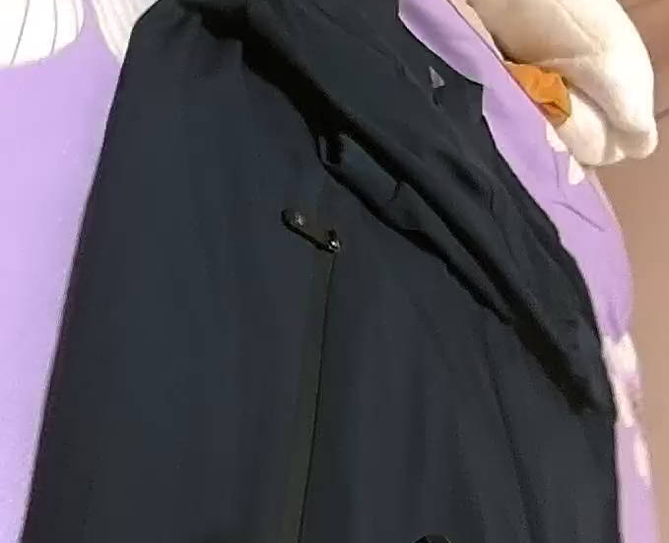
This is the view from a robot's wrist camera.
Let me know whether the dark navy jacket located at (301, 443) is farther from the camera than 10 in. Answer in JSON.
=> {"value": false}
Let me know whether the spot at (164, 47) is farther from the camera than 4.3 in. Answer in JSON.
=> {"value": true}
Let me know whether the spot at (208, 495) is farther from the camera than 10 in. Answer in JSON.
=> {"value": false}
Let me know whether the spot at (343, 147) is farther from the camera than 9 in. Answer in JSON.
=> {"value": true}
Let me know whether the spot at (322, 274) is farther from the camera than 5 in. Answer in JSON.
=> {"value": true}
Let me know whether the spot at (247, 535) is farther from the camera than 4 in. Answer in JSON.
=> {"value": true}
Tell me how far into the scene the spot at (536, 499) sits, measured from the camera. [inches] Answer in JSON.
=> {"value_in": 11.9}
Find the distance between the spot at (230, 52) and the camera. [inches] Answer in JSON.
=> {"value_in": 10.0}
